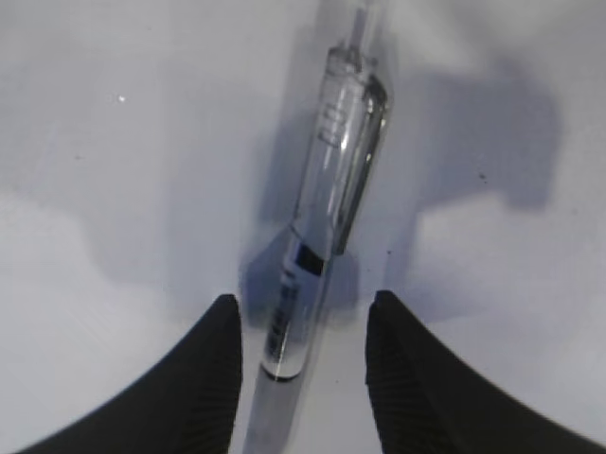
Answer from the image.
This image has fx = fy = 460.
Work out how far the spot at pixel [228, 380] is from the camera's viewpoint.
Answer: 10.3 centimetres
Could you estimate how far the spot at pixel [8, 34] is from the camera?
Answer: 10.4 centimetres
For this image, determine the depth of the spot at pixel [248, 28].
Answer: 10.2 centimetres
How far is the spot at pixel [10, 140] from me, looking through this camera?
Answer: 11.3 centimetres
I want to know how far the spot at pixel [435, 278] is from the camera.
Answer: 12.3 centimetres
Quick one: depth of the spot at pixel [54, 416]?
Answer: 14.5 centimetres
